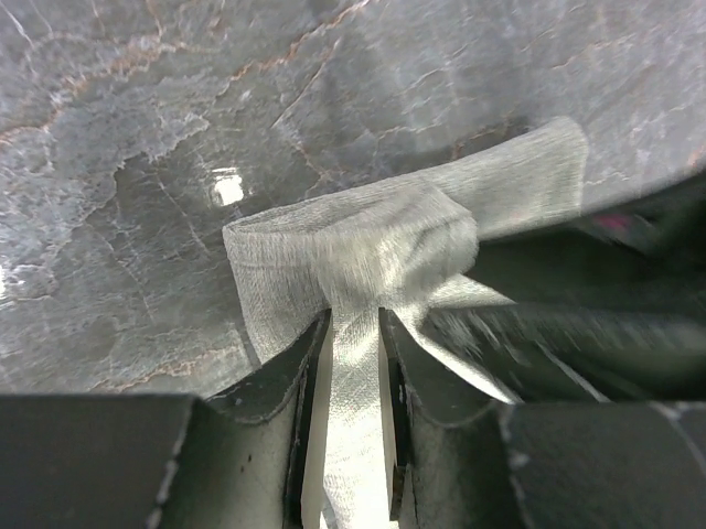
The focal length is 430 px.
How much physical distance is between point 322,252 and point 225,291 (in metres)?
0.035

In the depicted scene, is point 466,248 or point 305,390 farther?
point 466,248

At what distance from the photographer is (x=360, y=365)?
0.174 meters

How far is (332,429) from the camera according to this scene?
0.176 m

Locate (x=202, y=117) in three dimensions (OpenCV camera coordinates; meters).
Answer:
(-0.046, -0.044, 0.126)

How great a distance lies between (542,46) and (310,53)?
0.370ft

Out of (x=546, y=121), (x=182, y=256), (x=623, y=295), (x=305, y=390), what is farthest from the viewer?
(x=546, y=121)

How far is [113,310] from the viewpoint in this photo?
12.8cm

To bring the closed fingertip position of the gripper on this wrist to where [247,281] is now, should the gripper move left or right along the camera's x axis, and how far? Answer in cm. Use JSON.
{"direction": "left", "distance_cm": 3.6}

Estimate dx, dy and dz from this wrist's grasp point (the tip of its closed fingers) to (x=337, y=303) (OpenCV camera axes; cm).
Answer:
(-0.7, -0.5, 0.9)

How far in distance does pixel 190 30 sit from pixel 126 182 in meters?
0.046

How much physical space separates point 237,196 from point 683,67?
27.4 cm

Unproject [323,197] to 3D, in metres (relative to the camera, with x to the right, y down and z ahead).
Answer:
(-0.013, -0.024, 0.152)

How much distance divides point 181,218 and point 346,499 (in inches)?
5.64

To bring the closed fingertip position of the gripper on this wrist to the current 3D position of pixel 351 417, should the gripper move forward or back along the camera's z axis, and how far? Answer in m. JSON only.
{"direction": "forward", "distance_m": 0.030}

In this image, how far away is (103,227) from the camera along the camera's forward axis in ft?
0.396

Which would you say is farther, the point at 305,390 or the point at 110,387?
the point at 110,387

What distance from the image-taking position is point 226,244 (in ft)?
0.459

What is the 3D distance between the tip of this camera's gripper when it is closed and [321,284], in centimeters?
1.7

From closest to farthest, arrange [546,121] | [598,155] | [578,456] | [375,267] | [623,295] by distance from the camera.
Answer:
[578,456]
[623,295]
[375,267]
[546,121]
[598,155]

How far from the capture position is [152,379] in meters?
0.141

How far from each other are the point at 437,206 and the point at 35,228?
0.128 metres

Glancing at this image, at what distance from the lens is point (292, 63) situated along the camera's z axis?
0.135 metres

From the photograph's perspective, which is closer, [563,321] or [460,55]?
[563,321]

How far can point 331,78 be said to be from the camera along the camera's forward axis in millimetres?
143

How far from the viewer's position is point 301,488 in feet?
0.290

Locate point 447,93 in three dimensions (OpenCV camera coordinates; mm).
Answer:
(34, -68, 169)
